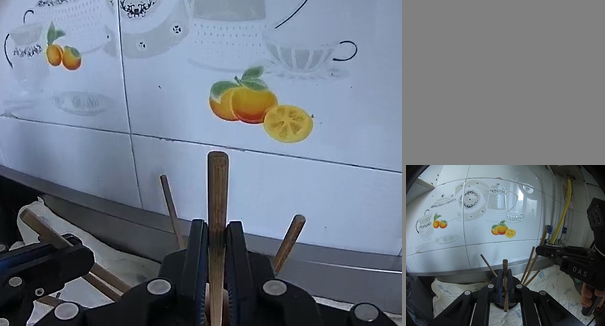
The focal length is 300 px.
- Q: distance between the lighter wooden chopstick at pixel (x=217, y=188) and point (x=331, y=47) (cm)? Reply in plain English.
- The direct distance between the lighter wooden chopstick at pixel (x=217, y=188) and point (x=331, y=47) works out to 18.5 cm.
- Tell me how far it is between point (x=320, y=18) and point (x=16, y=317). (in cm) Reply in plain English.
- Between point (x=320, y=18) and point (x=16, y=317), the distance is 28.1 cm.
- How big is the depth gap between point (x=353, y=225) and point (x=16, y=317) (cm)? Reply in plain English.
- Point (x=353, y=225) is more remote from the camera than point (x=16, y=317) by 19.4 cm.
